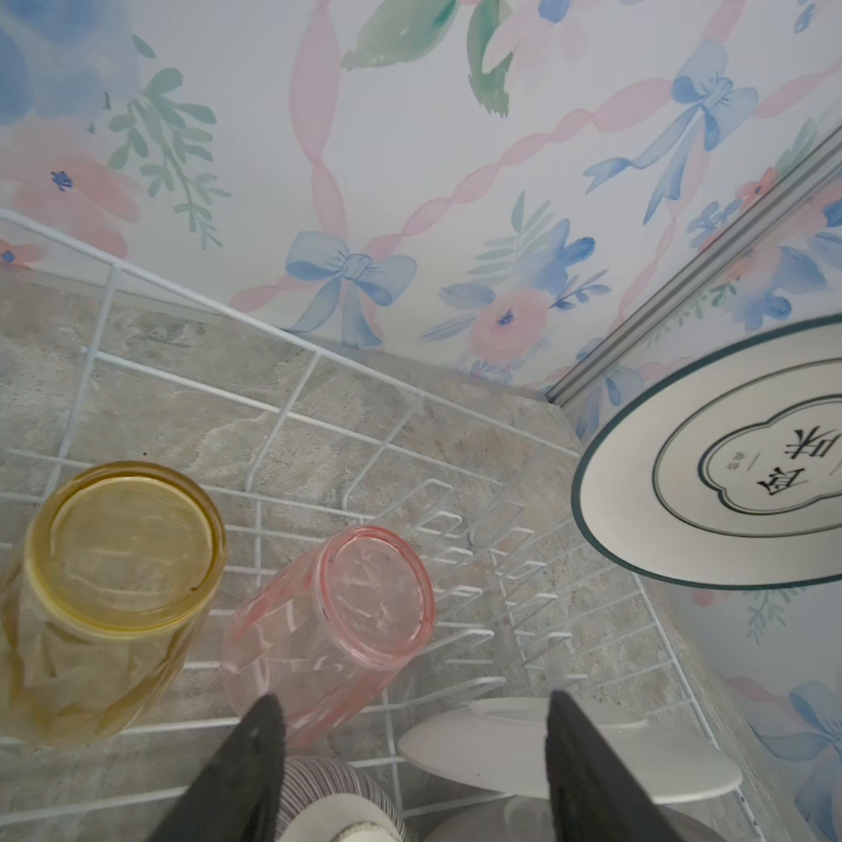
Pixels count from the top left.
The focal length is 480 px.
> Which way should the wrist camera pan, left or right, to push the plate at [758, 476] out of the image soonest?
Left
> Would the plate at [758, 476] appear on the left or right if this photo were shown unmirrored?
Right
